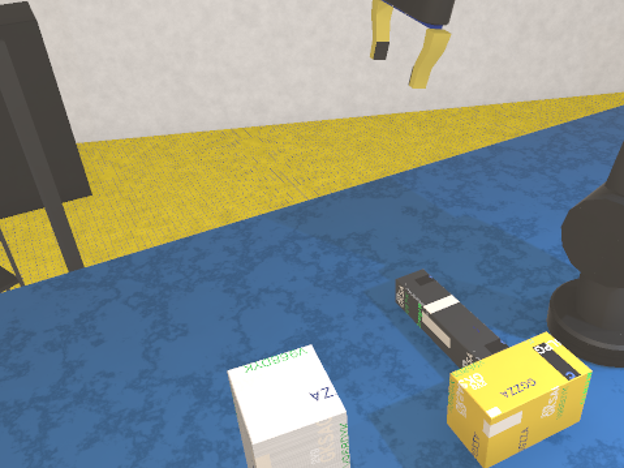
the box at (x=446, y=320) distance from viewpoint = 74.3 centimeters
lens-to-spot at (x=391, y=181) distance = 112.5 centimeters
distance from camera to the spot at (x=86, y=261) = 257.9 centimeters
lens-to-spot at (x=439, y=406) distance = 68.4 centimeters
